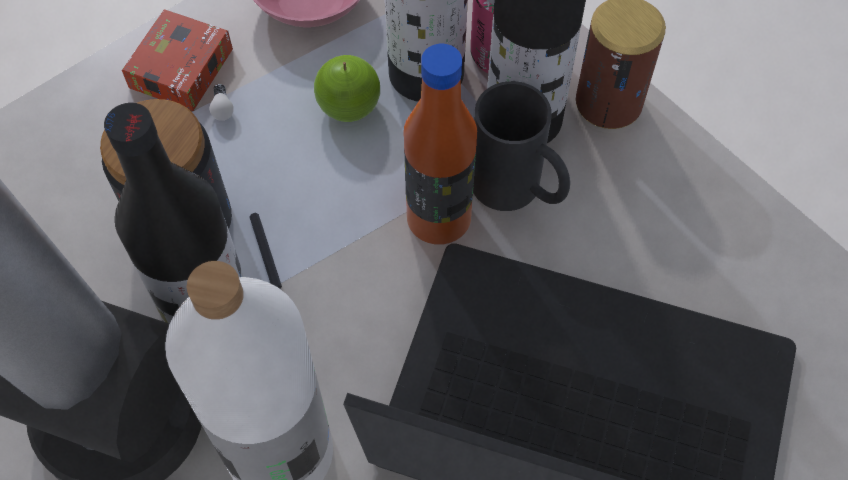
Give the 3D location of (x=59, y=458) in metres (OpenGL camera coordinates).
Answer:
(-0.288, -0.173, -0.839)

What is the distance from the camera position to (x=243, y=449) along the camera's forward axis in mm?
732

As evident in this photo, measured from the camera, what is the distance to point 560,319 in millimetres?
920

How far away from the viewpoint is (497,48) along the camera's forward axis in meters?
0.919

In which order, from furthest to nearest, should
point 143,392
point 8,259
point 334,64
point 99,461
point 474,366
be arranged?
point 334,64 → point 474,366 → point 99,461 → point 143,392 → point 8,259

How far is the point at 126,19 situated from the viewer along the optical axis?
2077mm

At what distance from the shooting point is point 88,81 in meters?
1.060

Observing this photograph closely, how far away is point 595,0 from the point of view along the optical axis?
209.6 cm

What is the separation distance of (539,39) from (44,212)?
19.03 inches

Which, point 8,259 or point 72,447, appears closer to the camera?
point 8,259

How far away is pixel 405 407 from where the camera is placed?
88.2 centimetres

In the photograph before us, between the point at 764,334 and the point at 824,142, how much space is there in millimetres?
1139

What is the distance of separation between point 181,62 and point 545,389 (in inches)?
18.64

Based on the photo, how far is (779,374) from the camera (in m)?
0.895

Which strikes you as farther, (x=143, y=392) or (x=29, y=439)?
(x=29, y=439)

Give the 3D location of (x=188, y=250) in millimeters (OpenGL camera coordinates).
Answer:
(-168, -7, -755)

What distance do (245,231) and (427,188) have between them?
0.193 metres

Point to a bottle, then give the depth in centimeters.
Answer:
(440, 151), 84.1 centimeters
